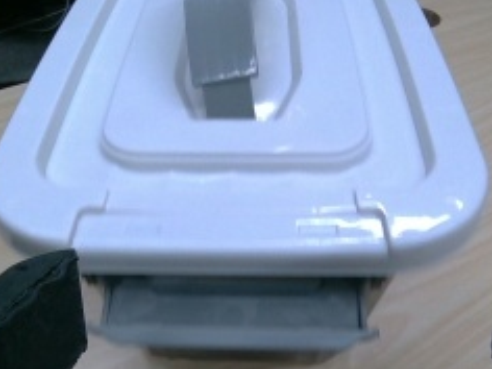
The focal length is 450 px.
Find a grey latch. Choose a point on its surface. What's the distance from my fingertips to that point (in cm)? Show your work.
Where the fingertips would meet: at (286, 276), depth: about 11.4 cm
Grey latch: at (228, 63), depth: about 19.1 cm
Ahead = object depth - fingertip depth = 19.1 - 11.4 = 7.7 cm
Right of the fingertips: about -1.8 cm
Down from the fingertips: about -8.5 cm
Straight-line distance = sqrt(ahead^2 + right^2 + down^2) = sqrt(7.7^2 + (-1.8)^2 + (-8.5)^2) = 11.6 cm
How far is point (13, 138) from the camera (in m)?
0.179
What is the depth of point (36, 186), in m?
0.164
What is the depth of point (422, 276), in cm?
28.2
